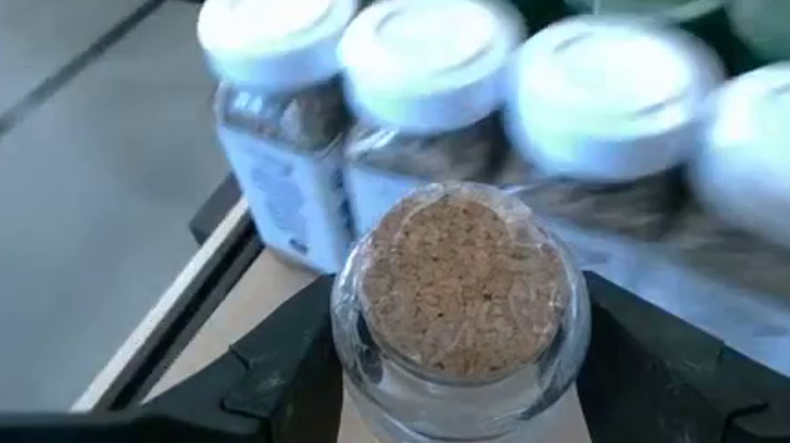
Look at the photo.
**What's the depth to the white-lidded jar at <614, 81>? Roughly is fine.**
approximately 5 inches

